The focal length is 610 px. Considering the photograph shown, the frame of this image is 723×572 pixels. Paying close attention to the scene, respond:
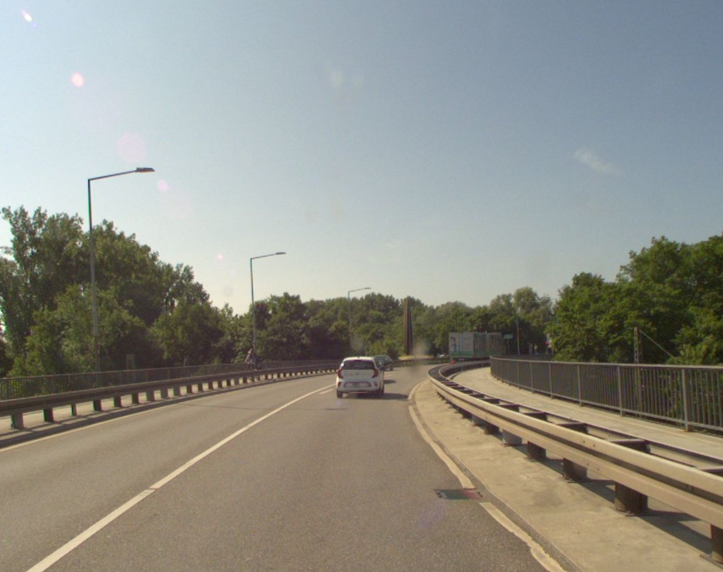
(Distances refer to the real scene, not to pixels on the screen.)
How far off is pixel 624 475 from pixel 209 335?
76.4 metres

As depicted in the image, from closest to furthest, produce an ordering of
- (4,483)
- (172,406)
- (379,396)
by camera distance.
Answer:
(4,483) → (172,406) → (379,396)

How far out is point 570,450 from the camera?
5.87 m

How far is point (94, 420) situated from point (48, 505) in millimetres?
8737

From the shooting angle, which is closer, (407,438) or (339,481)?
(339,481)

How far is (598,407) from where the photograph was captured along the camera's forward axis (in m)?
13.7

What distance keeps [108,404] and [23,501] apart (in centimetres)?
1226

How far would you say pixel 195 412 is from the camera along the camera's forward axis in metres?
16.0

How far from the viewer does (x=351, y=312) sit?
222ft

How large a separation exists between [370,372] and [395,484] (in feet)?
47.0

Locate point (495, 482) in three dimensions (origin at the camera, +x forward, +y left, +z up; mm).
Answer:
(6795, -1446, -2172)

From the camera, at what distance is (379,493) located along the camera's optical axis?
21.0 ft

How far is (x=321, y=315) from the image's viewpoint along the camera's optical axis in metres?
70.5

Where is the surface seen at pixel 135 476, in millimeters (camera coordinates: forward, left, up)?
(7219, 2893, -2371)

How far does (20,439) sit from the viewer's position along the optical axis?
34.4 ft

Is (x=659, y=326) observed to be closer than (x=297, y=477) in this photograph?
No

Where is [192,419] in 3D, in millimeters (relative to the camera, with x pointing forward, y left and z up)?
(14149, 4185, -3192)

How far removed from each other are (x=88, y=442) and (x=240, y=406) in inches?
300

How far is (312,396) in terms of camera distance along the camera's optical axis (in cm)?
2215

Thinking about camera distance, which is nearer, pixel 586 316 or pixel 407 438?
pixel 407 438

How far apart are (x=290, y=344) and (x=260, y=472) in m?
58.1

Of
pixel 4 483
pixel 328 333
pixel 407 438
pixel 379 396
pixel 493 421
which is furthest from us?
pixel 328 333

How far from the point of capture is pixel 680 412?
9.93 m
